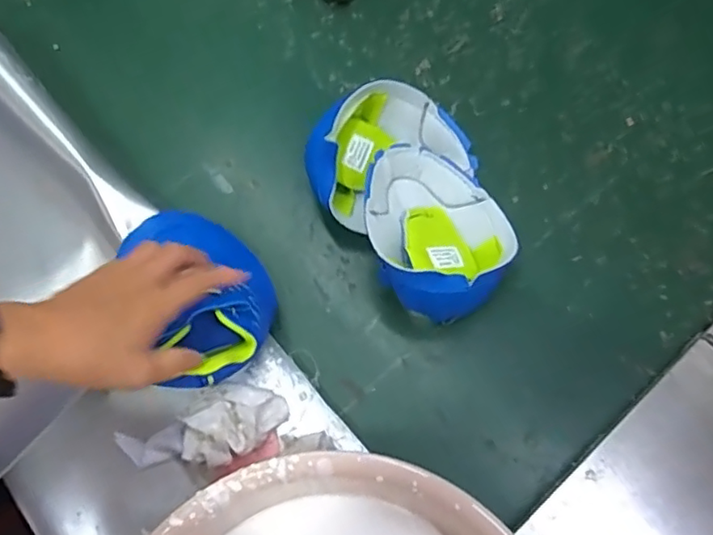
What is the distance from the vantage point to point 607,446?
20.32 inches

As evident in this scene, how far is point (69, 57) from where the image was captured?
0.723 m

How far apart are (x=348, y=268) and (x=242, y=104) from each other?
24.2 cm

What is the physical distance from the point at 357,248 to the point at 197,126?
241 mm

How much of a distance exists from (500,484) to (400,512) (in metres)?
0.135

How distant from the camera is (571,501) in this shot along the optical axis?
0.502 meters

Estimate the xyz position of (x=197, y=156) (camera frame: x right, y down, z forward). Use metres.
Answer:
(-0.177, -0.124, 0.662)

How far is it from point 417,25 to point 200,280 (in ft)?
1.470

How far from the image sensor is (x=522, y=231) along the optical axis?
612 mm

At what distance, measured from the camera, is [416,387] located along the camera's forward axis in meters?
0.562

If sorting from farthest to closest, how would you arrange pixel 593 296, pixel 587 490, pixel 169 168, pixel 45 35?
pixel 45 35
pixel 169 168
pixel 593 296
pixel 587 490

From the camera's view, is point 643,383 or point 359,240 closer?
point 643,383

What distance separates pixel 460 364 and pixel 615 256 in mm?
194

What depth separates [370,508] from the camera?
1.452 feet

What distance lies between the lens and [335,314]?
0.592m

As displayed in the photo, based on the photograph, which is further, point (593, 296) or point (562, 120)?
point (562, 120)

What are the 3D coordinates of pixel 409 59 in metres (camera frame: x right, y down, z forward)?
(0.063, -0.248, 0.707)

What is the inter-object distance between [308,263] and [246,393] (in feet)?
0.509

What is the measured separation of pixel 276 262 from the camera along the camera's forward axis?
2.022 feet

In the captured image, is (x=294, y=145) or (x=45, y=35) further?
(x=45, y=35)

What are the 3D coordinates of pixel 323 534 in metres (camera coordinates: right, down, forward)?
(-0.024, 0.199, 0.443)

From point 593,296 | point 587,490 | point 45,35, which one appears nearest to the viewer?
point 587,490

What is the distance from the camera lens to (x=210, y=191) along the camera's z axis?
0.648 m
